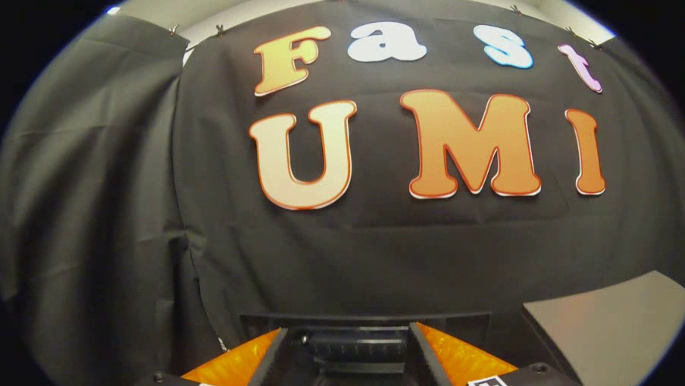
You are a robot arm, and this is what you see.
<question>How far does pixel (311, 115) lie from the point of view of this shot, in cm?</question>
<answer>67.6 centimetres</answer>
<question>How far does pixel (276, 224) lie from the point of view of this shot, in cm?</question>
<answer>70.2 centimetres</answer>
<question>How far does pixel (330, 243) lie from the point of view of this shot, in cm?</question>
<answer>65.4 centimetres</answer>
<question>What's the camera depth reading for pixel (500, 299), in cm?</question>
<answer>52.0 centimetres</answer>
